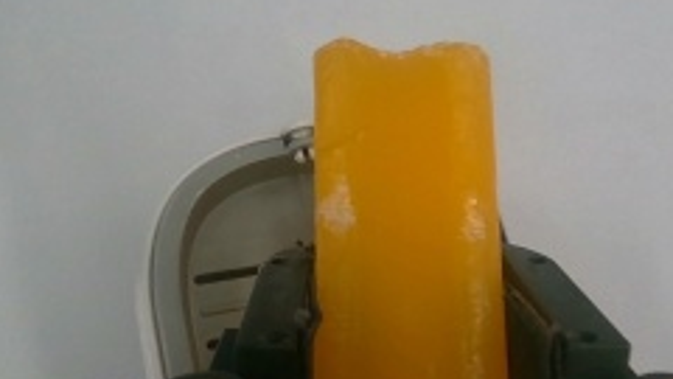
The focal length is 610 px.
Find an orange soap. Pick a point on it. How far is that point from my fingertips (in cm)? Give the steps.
Where the fingertips would meet: pixel (400, 296), depth ≈ 11.2 cm
Orange soap: pixel (408, 355), depth ≈ 8.6 cm
Ahead = object depth − fingertip depth = 8.6 − 11.2 = -2.6 cm
Right of the fingertips ≈ -0.1 cm
Down from the fingertips ≈ 0.7 cm
Straight-line distance = √(ahead² + right² + down²) = √((-2.6)² + (-0.1)² + 0.7²) = 2.7 cm
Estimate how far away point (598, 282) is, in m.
0.191
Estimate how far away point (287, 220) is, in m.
0.152
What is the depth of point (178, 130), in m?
0.201
